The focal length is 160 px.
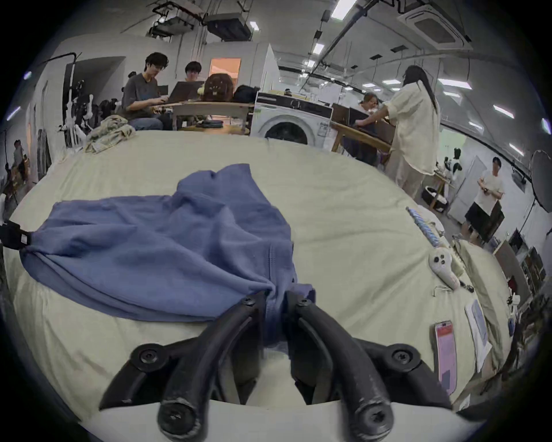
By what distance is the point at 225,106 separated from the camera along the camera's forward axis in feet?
3.367

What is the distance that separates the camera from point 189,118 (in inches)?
58.56

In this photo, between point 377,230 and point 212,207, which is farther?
point 377,230

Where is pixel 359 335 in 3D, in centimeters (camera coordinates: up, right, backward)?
(-14.2, 10.4, -15.3)

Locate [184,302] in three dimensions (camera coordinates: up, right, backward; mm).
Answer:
(-74, -83, -122)

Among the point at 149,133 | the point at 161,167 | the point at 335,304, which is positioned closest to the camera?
the point at 335,304

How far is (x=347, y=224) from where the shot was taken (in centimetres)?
32.0

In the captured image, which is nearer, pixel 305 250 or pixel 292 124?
pixel 305 250

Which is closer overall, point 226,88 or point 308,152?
point 308,152

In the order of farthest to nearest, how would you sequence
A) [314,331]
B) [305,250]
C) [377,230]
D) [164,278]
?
1. [377,230]
2. [305,250]
3. [164,278]
4. [314,331]

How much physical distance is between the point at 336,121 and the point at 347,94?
6.903 meters

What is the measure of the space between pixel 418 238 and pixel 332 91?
7.930m

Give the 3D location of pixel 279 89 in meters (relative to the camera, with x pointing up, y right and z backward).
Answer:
(5.500, 0.141, -5.378)

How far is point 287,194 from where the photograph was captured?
36.1 centimetres

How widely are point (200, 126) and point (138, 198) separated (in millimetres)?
1734

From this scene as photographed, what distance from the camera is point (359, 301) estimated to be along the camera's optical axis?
0.191 metres

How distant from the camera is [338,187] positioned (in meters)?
0.454

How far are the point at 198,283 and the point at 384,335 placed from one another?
24.1cm

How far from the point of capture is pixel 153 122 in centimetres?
99.4

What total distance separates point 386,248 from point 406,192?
1.147 metres

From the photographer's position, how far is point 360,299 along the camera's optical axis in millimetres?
194

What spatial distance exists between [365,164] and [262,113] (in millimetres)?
812

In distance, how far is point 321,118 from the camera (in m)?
1.043
